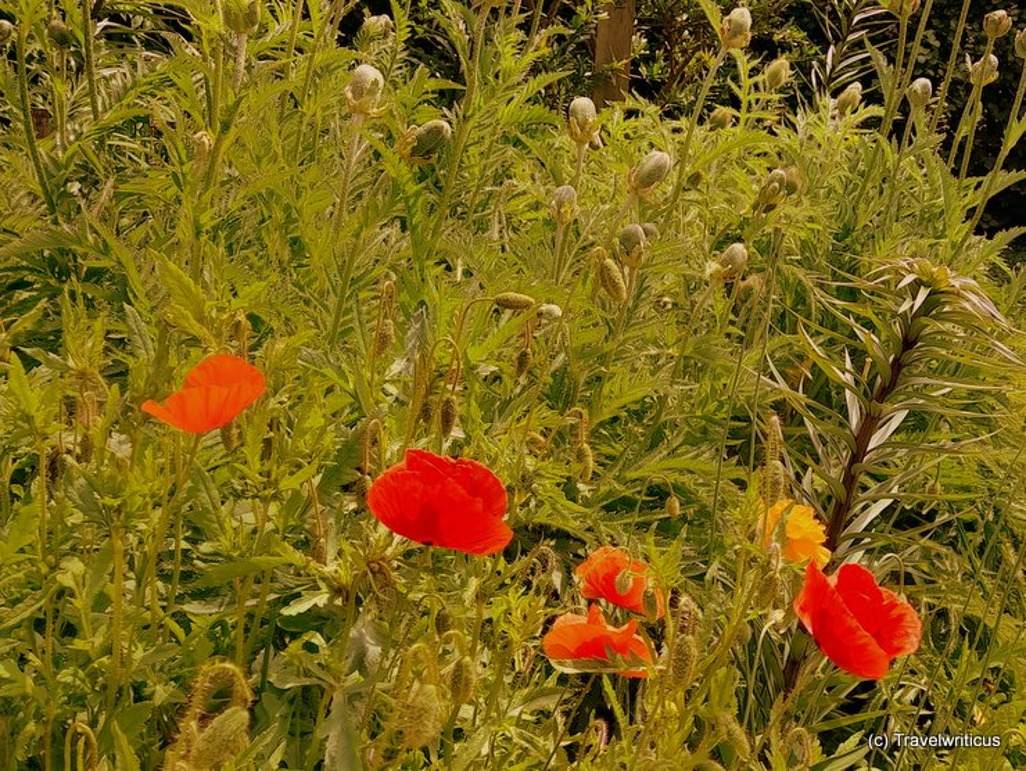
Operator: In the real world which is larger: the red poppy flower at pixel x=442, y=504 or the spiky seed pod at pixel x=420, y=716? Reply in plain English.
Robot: That's the red poppy flower.
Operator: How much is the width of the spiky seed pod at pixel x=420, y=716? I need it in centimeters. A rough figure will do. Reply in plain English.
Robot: Something like 2 cm.
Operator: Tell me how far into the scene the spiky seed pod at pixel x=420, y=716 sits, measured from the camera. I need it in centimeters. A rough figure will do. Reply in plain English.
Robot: Its depth is about 78 cm.
